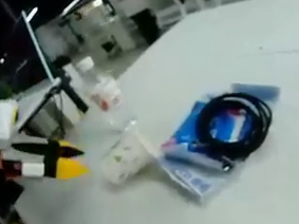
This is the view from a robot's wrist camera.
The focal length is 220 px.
distance from the spot at pixel (273, 77) to the cup near (126, 159) is roughly 308 millimeters
In this photo, of the spot at pixel (270, 202) and the cup near (126, 159), the one closer to the camera is the spot at pixel (270, 202).
In camera coordinates, the spot at pixel (77, 11) has a depth of 4391 millimeters.
The spot at pixel (167, 96) sits 518 millimeters from the camera.
The distance from the camera to the spot at pixel (193, 192) is 255 millimeters.
The range from the camera to the spot at pixel (244, 172) is 258 millimeters.
From where the picture was taken, the spot at pixel (273, 77) is about 379 millimeters away.
